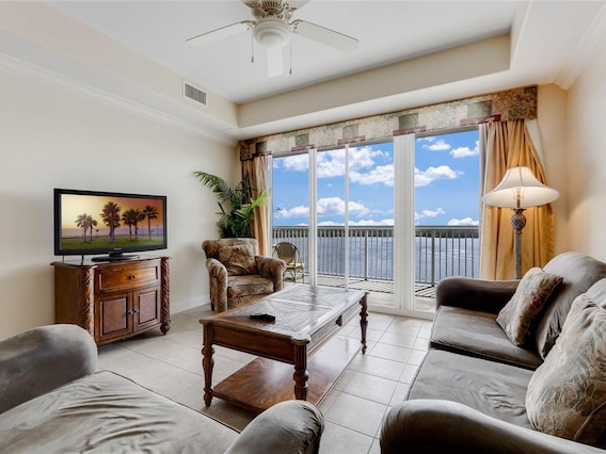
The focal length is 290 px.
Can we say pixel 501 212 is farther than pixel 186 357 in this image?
Yes

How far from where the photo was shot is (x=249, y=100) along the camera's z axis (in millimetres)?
3837

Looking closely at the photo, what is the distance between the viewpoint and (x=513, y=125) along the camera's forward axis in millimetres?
2862

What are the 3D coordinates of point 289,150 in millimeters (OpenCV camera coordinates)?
(-190, -1099, 4153)

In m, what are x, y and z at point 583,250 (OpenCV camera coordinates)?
(2.25, 0.19, 2.30)

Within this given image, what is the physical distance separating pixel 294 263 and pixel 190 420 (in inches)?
131

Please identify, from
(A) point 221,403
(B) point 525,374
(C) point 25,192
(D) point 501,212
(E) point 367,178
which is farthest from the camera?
(E) point 367,178

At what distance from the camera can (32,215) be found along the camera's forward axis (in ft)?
8.13

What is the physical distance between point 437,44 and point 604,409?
2.88m

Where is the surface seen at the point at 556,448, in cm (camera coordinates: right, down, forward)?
(59, 52, 67)

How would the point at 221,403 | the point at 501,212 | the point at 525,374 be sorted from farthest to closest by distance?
the point at 501,212
the point at 221,403
the point at 525,374

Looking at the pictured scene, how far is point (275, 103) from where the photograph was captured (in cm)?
366

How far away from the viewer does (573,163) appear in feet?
8.19

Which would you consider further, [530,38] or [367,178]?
[367,178]

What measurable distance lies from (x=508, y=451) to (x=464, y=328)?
1200 mm

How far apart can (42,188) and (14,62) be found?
3.29 feet

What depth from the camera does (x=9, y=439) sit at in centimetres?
89

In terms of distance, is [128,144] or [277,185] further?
[277,185]

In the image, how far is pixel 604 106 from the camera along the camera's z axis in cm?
195

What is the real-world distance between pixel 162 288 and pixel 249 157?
91.9 inches

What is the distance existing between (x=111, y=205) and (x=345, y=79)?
2.76 metres

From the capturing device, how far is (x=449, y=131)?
332 cm

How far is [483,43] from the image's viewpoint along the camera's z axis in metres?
2.56
